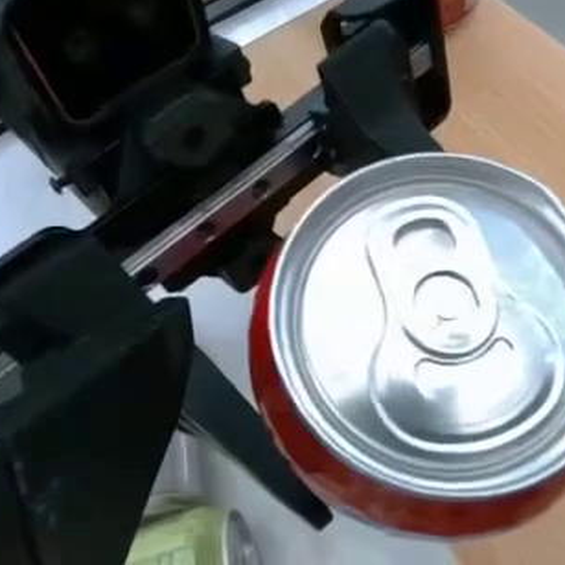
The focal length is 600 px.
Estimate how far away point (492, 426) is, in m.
0.086
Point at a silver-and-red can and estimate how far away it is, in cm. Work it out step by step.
Location: (438, 341)
Endpoints: (404, 530), (472, 157)
Apparent size = sqrt((472 - 404)**2 + (530 - 157)**2) = 379 px
Physical size ~ 6.1 cm
Depth = focal length * physical size / apparent size = 600 * 6.1 / 379 = 9.7 cm
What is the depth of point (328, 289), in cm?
9.6
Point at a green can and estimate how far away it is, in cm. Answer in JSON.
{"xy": [201, 536], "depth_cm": 29.7}
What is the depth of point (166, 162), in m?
0.159
